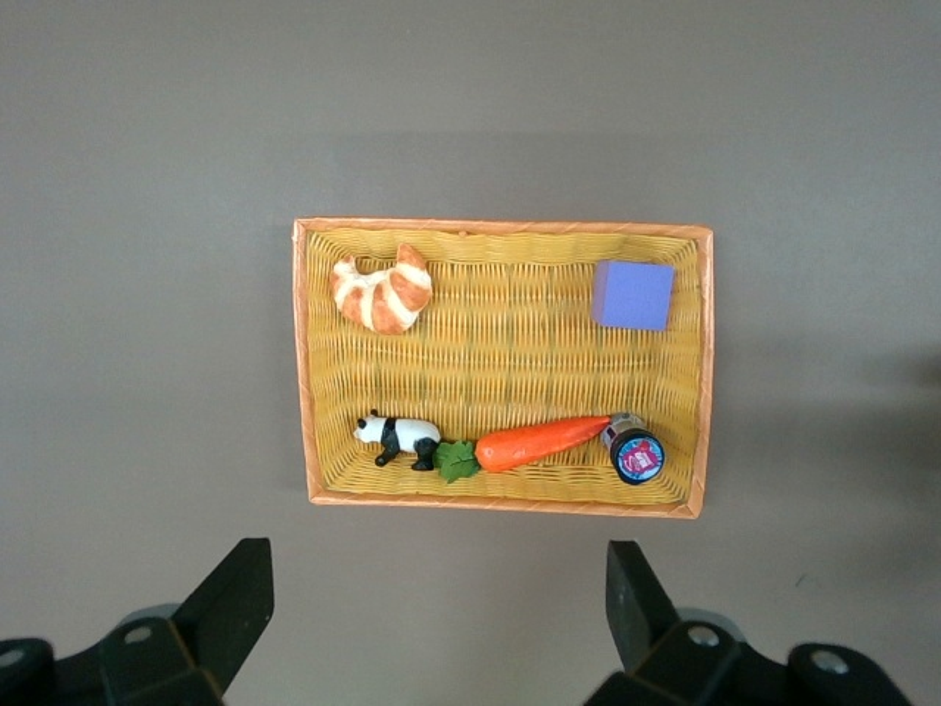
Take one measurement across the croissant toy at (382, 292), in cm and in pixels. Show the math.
Physical size ~ 9.7 cm
Edge pixels: (336, 303), (430, 282)
Size in the image = sqrt((430 - 336)**2 + (303 - 282)**2) = 96 px
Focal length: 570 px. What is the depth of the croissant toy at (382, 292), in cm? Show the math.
Depth = focal length * physical size / size in the image = 570 * 9.7 / 96 = 57.6 cm
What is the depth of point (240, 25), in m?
0.571
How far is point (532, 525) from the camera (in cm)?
63.3
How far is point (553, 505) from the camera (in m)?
0.566
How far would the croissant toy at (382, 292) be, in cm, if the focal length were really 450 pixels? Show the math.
Depth = focal length * physical size / size in the image = 450 * 9.7 / 96 = 45.5 cm
